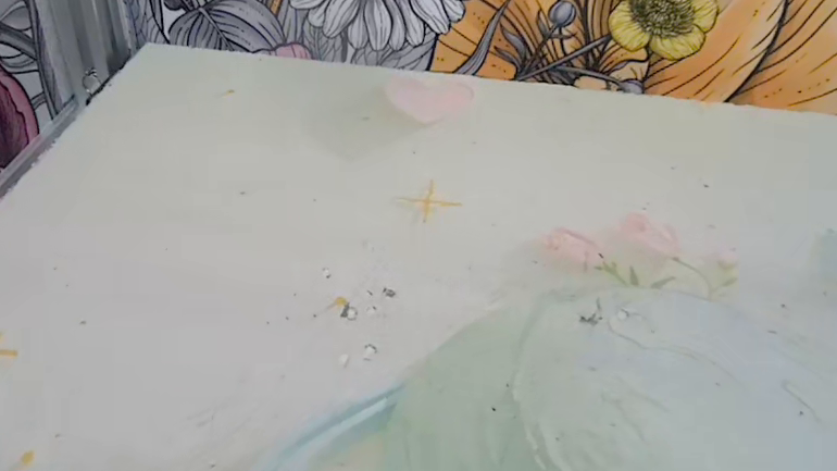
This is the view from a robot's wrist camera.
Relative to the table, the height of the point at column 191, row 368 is 0.0 centimetres.
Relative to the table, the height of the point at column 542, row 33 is 1.7 centimetres.
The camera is 20.5 centimetres above the table.
